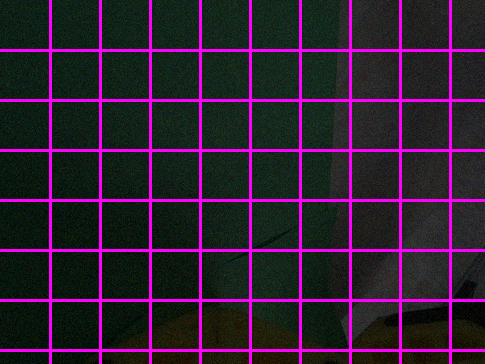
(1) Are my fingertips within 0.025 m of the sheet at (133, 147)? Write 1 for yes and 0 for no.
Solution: 0
